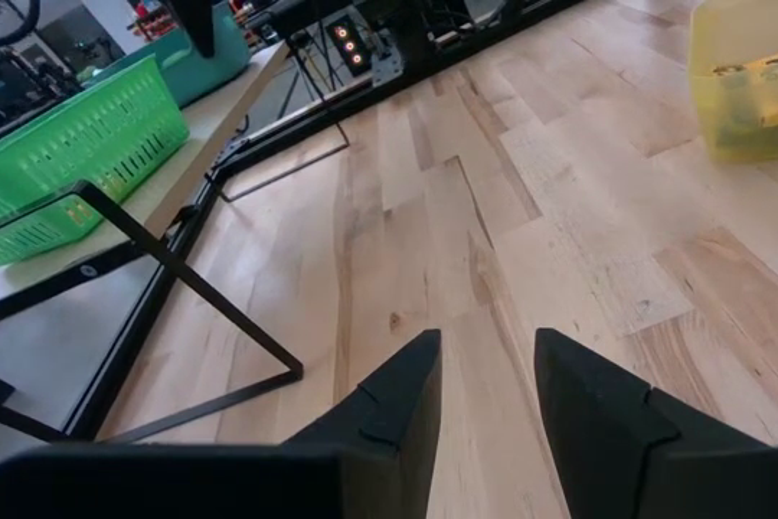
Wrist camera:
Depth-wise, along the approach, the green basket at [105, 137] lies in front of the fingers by 19.5 centimeters.
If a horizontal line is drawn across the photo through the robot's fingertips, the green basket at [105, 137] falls above it.
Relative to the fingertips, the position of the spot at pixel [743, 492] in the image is lower.
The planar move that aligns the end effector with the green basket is 22.0 centimeters to the left and 3.2 centimeters up.
